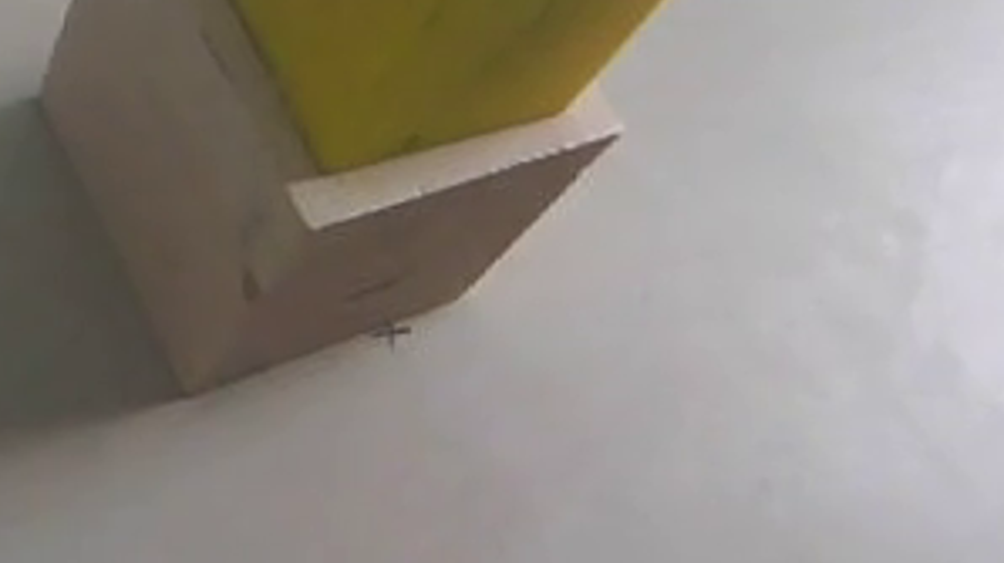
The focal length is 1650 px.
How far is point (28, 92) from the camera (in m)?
0.379
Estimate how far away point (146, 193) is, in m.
0.346
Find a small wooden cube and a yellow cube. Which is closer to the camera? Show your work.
Small wooden cube: pixel (264, 257), depth ~ 31.5 cm
Yellow cube: pixel (412, 38), depth ~ 27.2 cm
Comparison: 27.2 < 31.5
Closer to the camera: yellow cube
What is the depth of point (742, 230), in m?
0.452
